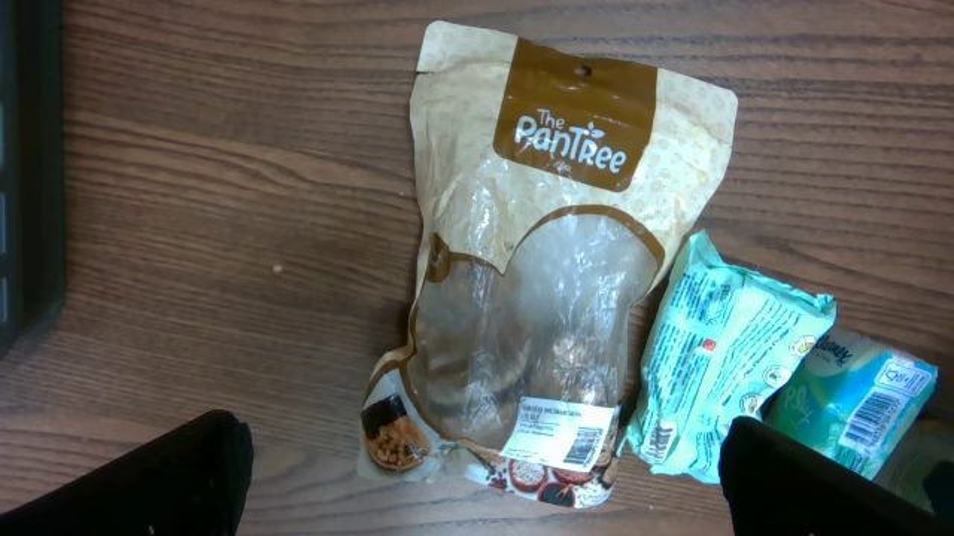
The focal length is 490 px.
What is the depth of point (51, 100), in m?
0.228
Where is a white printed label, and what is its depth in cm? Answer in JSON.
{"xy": [558, 436], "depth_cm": 23.0}
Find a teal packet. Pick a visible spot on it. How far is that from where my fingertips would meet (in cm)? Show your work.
Where the fingertips would meet: pixel (474, 439), depth ≈ 9.5 cm
Teal packet: pixel (740, 325), depth ≈ 22.5 cm
Forward = object depth - fingertip depth = 22.5 - 9.5 = 13.0 cm
Right of the fingertips ≈ 12.3 cm
Down from the fingertips ≈ -0.7 cm
Straight-line distance = sqrt(forward^2 + right^2 + down^2) = sqrt(13.0^2 + 12.3^2 + (-0.7)^2) = 17.9 cm
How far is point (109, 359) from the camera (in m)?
0.260
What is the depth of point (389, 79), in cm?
23.7
